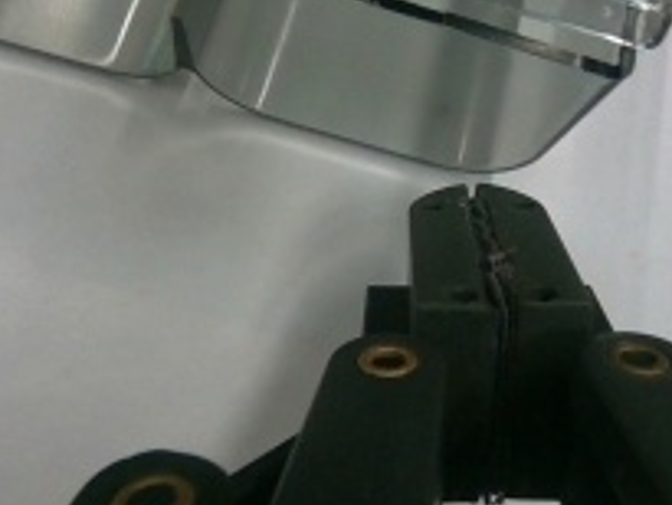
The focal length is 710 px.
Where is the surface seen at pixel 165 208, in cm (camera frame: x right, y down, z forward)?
(-2.8, -0.8, 12.3)

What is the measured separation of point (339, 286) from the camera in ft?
0.403

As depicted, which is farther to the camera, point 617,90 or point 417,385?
point 617,90

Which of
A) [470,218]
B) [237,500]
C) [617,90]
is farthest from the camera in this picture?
[617,90]

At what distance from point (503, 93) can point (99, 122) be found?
7.0 centimetres

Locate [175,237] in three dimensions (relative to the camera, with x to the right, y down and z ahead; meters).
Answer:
(-0.027, -0.003, 0.122)

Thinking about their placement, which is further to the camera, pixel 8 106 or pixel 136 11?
pixel 8 106

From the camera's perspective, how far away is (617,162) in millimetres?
135

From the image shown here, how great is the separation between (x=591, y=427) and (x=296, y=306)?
0.204 feet

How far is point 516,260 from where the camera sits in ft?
0.279

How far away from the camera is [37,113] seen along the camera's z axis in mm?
126

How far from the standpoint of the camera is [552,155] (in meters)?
0.134

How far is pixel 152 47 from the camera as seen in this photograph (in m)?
0.115

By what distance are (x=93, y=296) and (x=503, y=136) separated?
0.070m

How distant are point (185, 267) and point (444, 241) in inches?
1.95

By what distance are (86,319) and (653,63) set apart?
0.119 metres

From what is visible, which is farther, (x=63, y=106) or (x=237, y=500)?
(x=63, y=106)

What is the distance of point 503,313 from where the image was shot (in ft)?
0.255

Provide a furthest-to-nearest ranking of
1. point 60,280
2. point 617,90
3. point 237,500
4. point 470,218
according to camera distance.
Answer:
1. point 617,90
2. point 60,280
3. point 470,218
4. point 237,500

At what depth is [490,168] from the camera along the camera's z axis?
0.416ft

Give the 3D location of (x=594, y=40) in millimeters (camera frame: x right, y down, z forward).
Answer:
(33, -27, 86)

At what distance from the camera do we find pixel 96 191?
12.3cm
